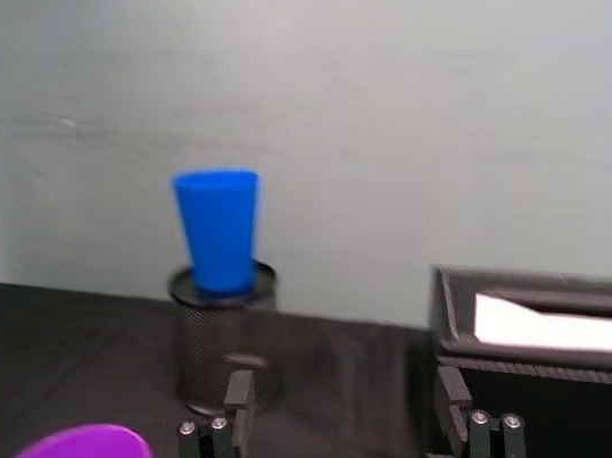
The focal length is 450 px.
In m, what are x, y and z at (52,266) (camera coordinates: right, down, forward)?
(-0.525, 0.078, 0.930)

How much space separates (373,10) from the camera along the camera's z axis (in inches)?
25.95

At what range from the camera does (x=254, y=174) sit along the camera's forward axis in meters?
0.346

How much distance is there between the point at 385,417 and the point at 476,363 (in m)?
0.110

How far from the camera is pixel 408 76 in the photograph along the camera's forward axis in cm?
67.6

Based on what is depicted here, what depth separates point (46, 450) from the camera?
0.685 ft

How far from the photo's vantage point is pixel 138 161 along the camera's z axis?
2.667ft

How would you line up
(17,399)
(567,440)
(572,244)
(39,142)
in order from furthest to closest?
1. (39,142)
2. (572,244)
3. (17,399)
4. (567,440)

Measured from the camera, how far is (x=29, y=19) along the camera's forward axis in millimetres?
775

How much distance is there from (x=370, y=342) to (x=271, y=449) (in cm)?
15.9

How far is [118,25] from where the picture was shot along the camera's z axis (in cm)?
74.5

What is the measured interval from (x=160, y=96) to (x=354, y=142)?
0.339 metres

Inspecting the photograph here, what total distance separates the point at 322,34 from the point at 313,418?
1.842ft

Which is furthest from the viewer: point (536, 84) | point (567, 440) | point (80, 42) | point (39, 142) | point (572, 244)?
point (39, 142)

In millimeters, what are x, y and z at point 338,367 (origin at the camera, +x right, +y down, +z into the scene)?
(29, 124, 397)

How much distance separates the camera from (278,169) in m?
0.763

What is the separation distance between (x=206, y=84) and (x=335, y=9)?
238 millimetres

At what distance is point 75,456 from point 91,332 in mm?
267

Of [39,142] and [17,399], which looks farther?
[39,142]

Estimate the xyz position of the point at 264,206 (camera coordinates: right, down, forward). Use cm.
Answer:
(-7.2, -4.0, 78.9)

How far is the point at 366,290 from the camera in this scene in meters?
0.799

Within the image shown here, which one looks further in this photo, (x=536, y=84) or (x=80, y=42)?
(x=80, y=42)

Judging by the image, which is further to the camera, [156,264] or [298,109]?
[156,264]
